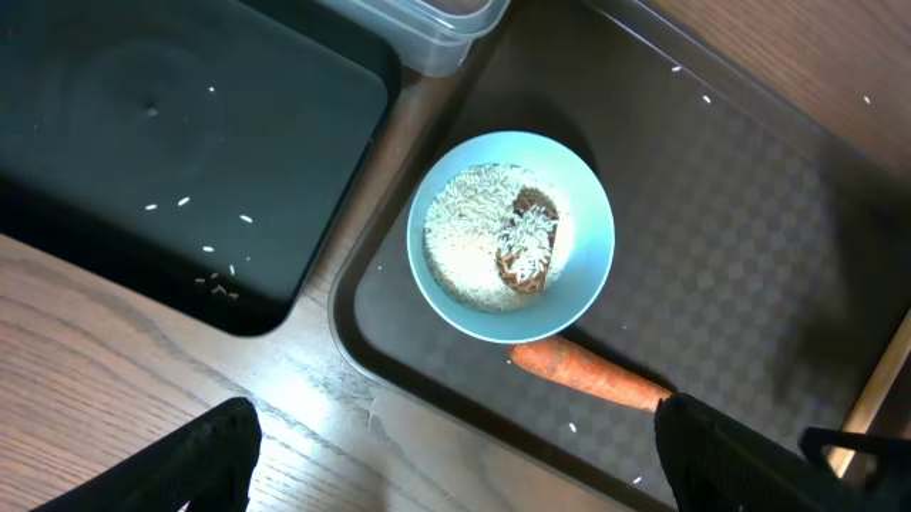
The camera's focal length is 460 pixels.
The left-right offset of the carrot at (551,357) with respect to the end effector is 6 cm right.
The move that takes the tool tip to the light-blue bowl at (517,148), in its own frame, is 4 cm right, 1 cm up and 21 cm forward.
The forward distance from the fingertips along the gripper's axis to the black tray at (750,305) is 21 cm.
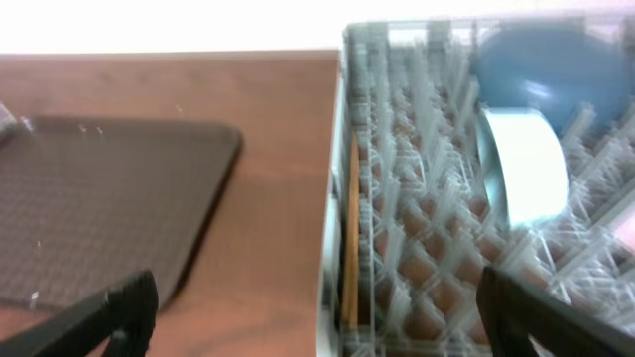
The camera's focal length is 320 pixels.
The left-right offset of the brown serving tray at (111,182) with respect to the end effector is 28 cm left.
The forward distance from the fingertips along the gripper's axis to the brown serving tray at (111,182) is 32 cm.
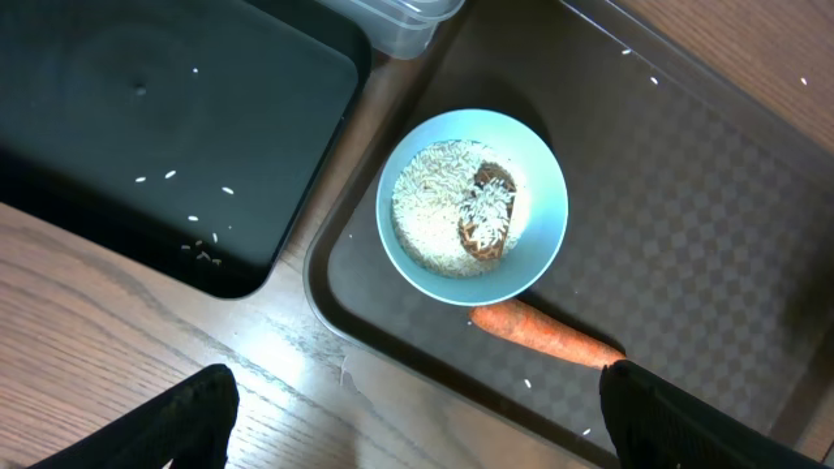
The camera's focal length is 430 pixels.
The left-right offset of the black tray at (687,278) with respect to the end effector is 21 cm right.
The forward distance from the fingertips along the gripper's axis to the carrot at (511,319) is 16 cm.
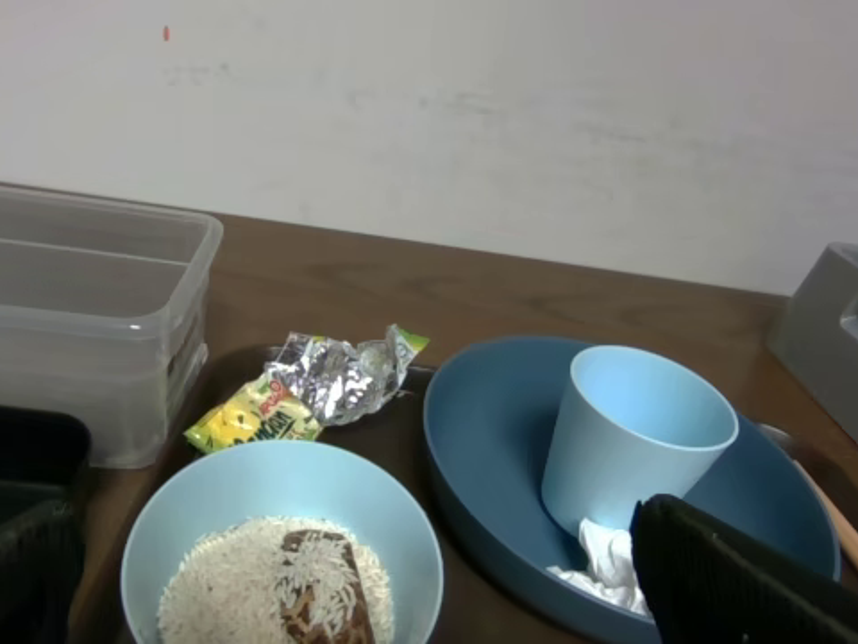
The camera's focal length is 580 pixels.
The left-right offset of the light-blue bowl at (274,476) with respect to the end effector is 4 cm left.
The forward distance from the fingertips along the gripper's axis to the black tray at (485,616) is 11 cm.
